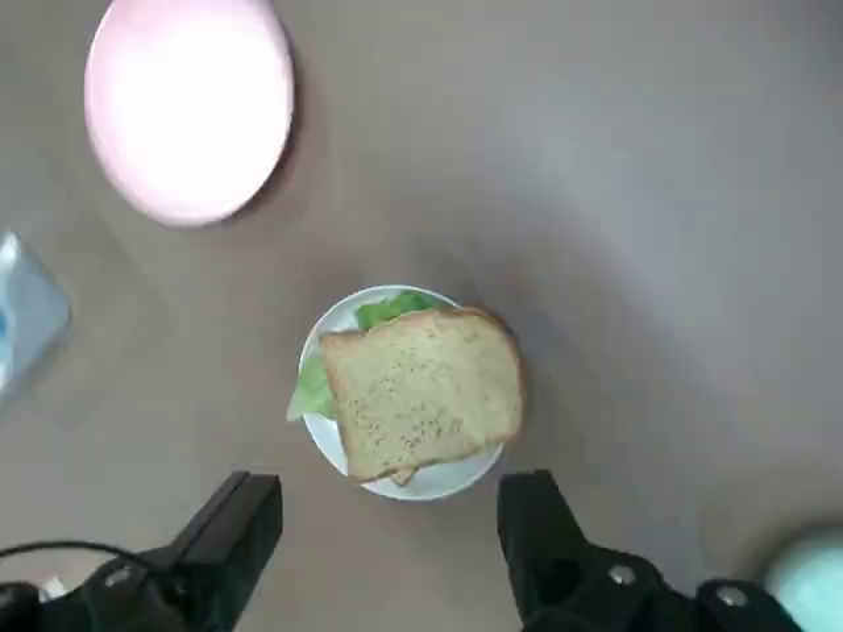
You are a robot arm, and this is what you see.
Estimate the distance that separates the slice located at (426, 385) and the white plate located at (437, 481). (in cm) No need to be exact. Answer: around 12 centimeters
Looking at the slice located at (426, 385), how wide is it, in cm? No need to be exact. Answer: around 13 centimeters
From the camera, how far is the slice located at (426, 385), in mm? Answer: around 358 millimeters
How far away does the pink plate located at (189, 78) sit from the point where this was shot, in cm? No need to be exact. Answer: around 43 centimeters
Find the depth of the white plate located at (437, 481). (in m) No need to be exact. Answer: around 0.43 meters
